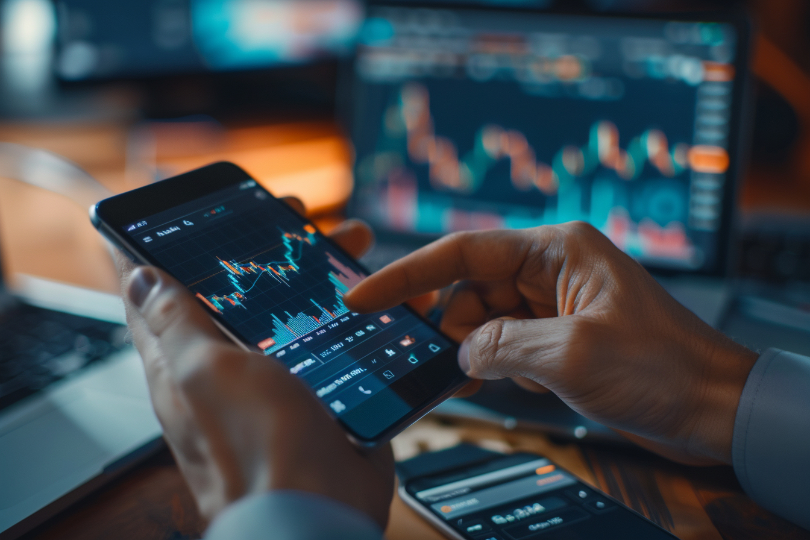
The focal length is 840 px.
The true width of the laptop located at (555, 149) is 30.0cm.
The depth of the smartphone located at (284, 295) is 33.0cm.
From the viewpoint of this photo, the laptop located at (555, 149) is 48.9cm away.
